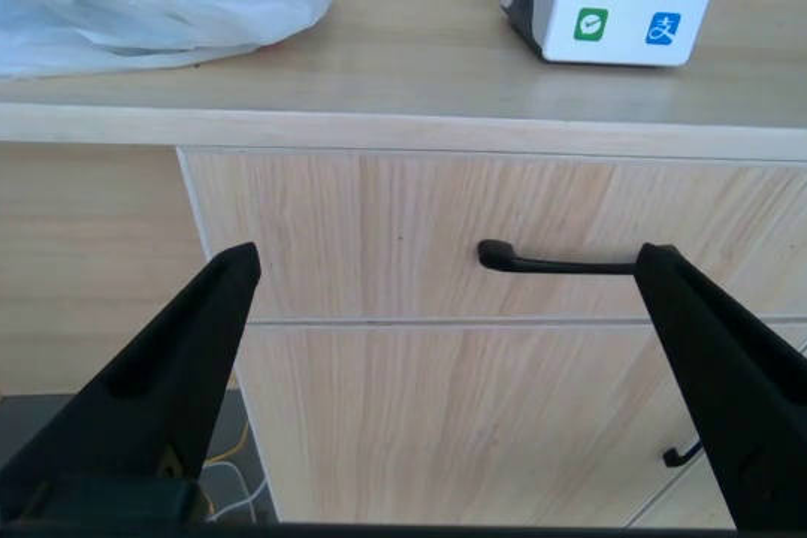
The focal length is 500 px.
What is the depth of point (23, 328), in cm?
102.9
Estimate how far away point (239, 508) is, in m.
1.01
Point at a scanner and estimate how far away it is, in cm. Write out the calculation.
Position in the image: (611, 27)
Edge pixels: (519, 33), (697, 33)
Size in the image = 697 − 519 = 178 px
True size ≈ 10.4 cm
Depth = focal length × true size / size in the image = 500 × 10.4 / 178 = 29.2 cm
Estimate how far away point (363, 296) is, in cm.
31.2
